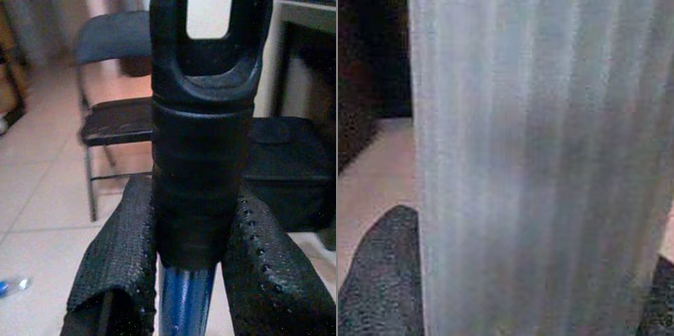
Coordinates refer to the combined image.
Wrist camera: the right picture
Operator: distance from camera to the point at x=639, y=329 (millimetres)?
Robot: Around 76 millimetres.
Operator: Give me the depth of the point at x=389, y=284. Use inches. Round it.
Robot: Around 3 inches.
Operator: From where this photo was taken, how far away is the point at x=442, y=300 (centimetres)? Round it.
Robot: Around 6 centimetres.
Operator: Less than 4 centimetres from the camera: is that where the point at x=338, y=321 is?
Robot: Nope.
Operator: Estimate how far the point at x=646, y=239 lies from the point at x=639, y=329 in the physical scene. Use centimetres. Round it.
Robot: Around 2 centimetres.
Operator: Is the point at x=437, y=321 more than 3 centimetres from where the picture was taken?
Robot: Yep.
